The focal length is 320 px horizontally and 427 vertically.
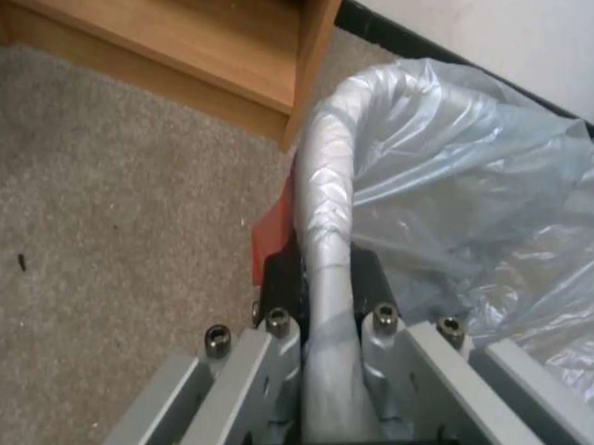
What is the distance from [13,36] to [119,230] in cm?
25.5

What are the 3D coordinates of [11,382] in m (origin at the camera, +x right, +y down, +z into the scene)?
(-0.252, 0.106, 0.270)

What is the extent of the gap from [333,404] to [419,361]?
0.027 m

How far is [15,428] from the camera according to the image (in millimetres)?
261

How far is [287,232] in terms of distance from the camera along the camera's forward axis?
5.72 inches

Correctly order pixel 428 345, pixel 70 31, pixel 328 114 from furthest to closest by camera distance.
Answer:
pixel 70 31 → pixel 328 114 → pixel 428 345

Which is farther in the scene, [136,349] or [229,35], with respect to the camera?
[229,35]

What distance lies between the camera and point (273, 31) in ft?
1.673

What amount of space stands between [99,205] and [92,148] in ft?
0.211

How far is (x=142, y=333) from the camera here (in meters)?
0.323

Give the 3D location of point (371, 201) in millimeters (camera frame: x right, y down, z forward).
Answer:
(42, -9, 181)

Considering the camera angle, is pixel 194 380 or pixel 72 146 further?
pixel 72 146

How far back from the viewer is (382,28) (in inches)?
27.88

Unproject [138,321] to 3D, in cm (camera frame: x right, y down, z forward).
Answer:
(-16.7, 7.8, 32.7)

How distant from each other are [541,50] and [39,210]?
98.3 centimetres

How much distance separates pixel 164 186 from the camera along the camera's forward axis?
39.6cm

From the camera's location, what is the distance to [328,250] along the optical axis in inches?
4.51

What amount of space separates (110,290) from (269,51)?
0.338m

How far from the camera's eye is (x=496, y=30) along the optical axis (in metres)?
0.709

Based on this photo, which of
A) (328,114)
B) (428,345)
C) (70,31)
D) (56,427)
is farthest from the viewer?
(70,31)

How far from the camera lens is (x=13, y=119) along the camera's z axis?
362mm

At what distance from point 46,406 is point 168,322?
114mm

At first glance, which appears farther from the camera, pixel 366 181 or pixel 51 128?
pixel 51 128
